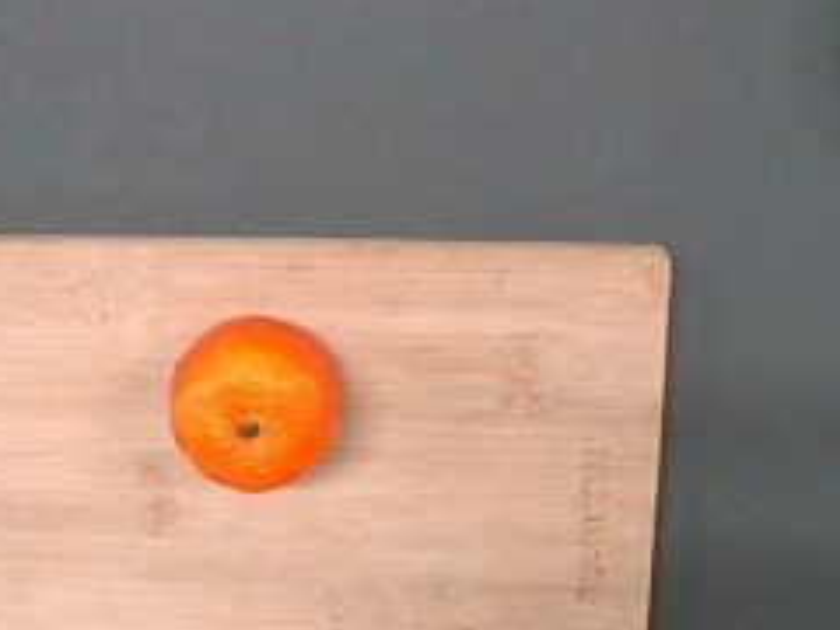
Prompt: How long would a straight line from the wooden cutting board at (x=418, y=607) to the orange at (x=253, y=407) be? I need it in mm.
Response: 136

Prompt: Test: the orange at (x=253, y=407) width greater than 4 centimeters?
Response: Yes.

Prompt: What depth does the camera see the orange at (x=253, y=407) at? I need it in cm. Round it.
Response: 52

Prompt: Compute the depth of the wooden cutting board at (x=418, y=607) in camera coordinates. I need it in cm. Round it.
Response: 59

